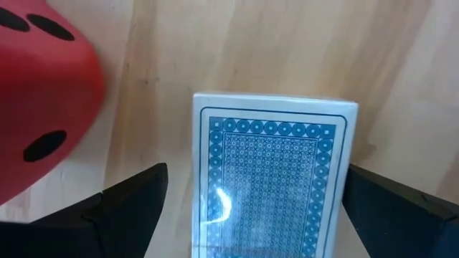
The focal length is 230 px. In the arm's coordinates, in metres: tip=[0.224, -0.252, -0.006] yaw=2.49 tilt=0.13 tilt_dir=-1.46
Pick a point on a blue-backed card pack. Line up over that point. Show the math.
Blue-backed card pack: at (270, 178)
Spot straight below the gripper: (252, 171)
Gap right in the image ≈ 0.007 m
Gap up in the image ≈ 0.002 m
Image right, in the arm's axes = (cos(yaw), sin(yaw)) = (cos(2.49), sin(2.49)) = (-0.795, 0.606)
Image up, in the arm's axes = (-sin(yaw), cos(yaw)) = (-0.606, -0.795)
Move = gap right * image right + gap up * image up = 0.007 * (-0.795, 0.606) + 0.002 * (-0.606, -0.795) = (-0.007, 0.003) m
Target = tip + move = (0.224, -0.252) + (-0.007, 0.003) = (0.217, -0.249) m
Distance to move = sqrt((-0.007)^2 + 0.003^2) = 0.008 m
Already lined up (within 0.02 m)? 0.008 < 0.02, so yes
